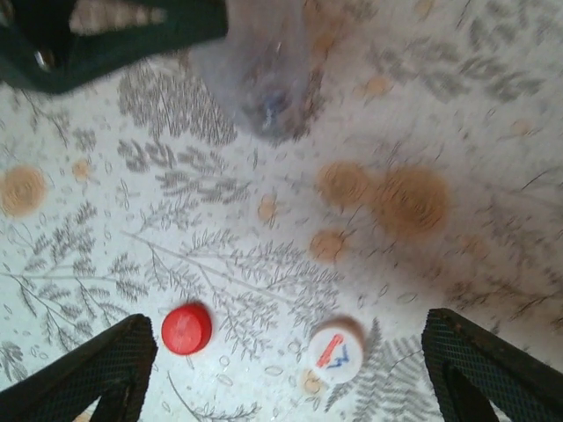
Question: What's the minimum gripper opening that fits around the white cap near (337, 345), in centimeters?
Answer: 3.0 centimeters.

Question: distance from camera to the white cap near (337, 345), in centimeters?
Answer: 19.1 centimeters.

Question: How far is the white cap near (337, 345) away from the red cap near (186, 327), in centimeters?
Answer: 9.2 centimeters.

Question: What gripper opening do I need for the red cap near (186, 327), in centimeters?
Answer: 3.1 centimeters.

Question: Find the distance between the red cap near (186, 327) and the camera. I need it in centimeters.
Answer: 21.0 centimeters.

